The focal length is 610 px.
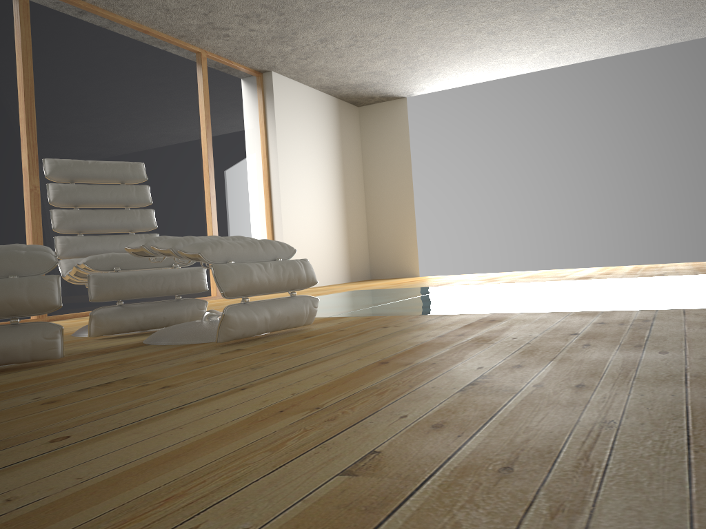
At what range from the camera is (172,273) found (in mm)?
2943

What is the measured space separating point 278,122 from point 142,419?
5921 millimetres

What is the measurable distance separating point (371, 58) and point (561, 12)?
6.49ft

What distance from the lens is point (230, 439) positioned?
100 centimetres

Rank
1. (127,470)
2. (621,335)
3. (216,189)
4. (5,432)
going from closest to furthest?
1. (127,470)
2. (5,432)
3. (621,335)
4. (216,189)

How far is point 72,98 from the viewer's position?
464 cm

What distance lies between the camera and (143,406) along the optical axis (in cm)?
129

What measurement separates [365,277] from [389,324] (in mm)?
5896

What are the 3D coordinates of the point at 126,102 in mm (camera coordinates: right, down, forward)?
(-1893, -1198, 5108)

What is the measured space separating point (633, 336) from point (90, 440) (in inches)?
57.6

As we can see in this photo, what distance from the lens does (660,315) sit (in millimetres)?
2215

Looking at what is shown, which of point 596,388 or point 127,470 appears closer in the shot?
point 127,470

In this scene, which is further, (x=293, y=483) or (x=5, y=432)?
(x=5, y=432)

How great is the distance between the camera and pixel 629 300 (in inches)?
113

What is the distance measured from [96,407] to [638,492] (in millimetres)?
1083

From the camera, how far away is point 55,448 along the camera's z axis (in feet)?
3.32

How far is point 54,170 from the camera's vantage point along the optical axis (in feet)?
11.1

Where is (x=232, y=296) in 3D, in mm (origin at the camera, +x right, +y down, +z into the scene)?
(-445, 186, 2258)

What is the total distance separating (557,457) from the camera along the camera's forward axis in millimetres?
803

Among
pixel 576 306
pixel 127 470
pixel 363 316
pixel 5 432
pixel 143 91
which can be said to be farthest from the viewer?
pixel 143 91

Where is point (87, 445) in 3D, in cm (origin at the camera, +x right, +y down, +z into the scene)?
(-44, 33, 102)

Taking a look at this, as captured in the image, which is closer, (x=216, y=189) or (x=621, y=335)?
(x=621, y=335)

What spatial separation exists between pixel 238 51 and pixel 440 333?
4.77 meters
